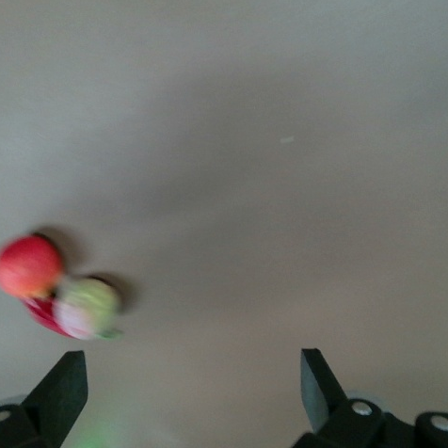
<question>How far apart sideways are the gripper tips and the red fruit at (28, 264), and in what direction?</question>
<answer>The TCP must translate sideways to align with the red fruit at (28, 264), by 225 millimetres to the left.</answer>
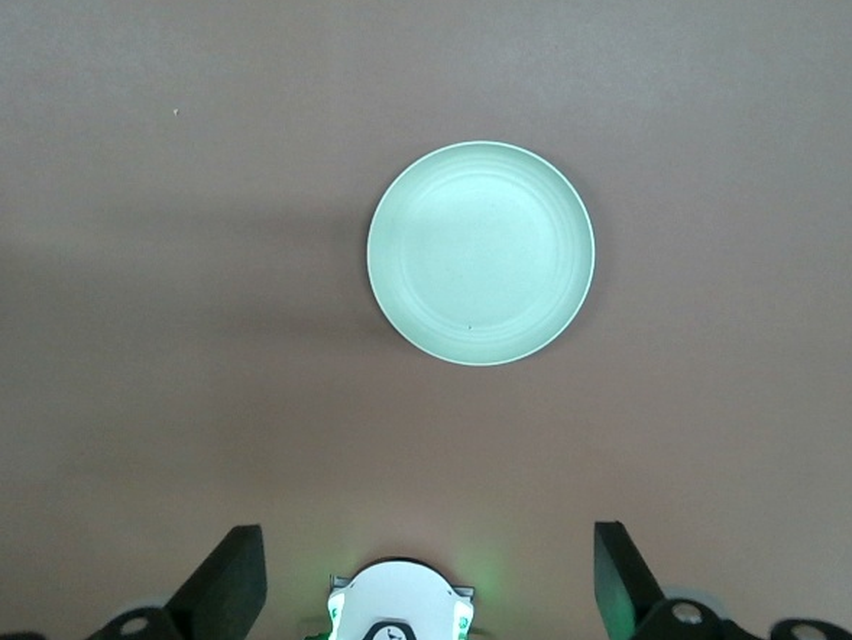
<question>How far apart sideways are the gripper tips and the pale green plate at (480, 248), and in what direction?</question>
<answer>The TCP must translate sideways to align with the pale green plate, by 30 millimetres to the right.</answer>
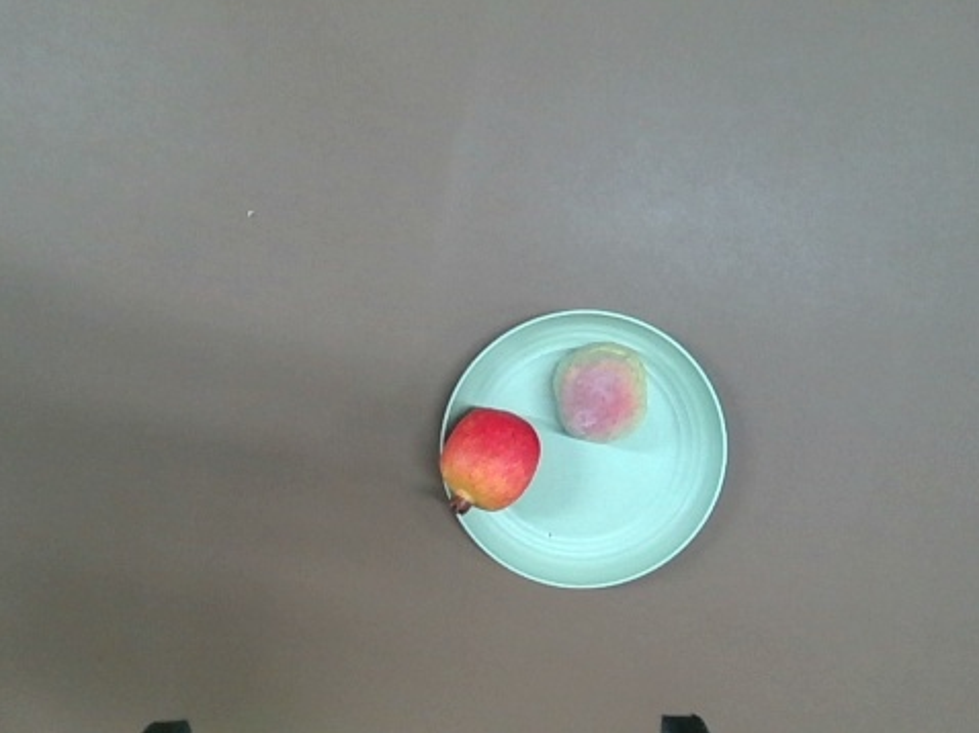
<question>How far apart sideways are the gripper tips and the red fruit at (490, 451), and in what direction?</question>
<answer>The TCP must translate sideways to align with the red fruit at (490, 451), by 22 millimetres to the right.</answer>
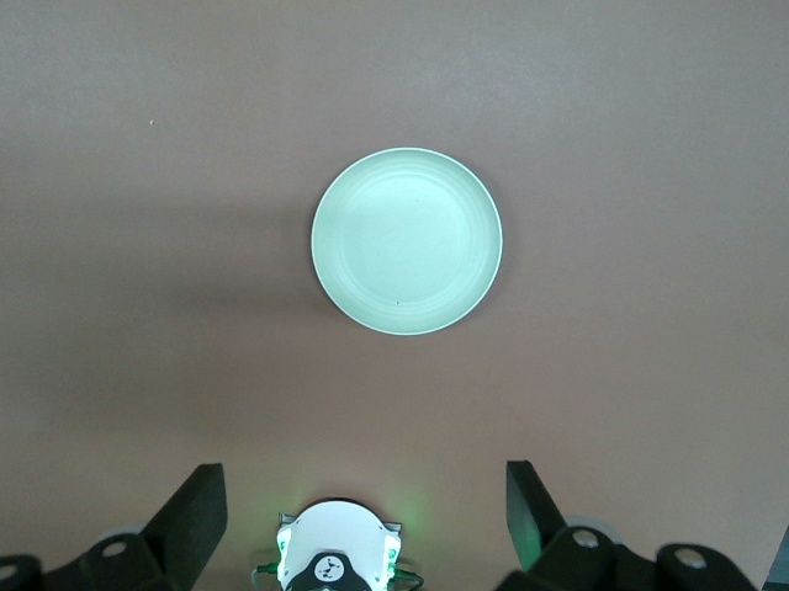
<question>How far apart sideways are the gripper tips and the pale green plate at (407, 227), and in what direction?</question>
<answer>The TCP must translate sideways to align with the pale green plate, by 27 millimetres to the right.</answer>
